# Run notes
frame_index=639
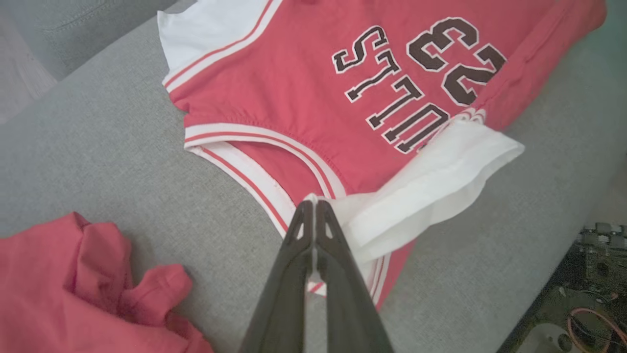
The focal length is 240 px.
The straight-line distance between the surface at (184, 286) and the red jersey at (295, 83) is 18 cm.
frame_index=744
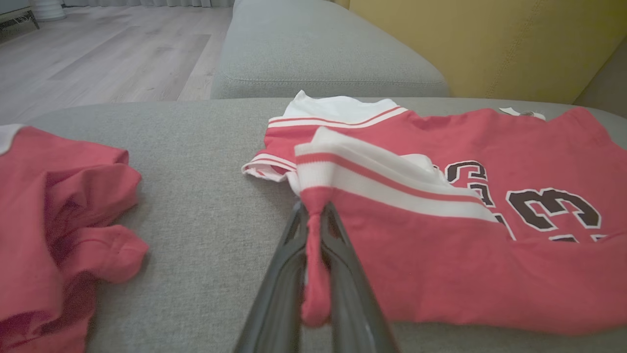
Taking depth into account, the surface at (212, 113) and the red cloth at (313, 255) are 26 cm apart.
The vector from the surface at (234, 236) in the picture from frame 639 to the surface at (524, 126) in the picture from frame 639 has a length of 28 cm.
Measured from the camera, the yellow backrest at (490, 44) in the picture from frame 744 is 50 cm away.
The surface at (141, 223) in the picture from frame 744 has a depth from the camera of 16 cm.
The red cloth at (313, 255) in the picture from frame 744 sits 8 cm from the camera.
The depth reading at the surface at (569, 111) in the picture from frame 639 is 23 cm.
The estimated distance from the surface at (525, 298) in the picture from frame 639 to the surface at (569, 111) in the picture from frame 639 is 19 cm.
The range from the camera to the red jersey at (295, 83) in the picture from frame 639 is 21 cm.
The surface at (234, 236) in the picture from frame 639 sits 18 cm from the camera.
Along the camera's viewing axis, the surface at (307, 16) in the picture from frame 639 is 23 cm out.
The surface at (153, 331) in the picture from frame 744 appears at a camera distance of 12 cm.
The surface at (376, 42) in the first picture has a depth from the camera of 22 cm.
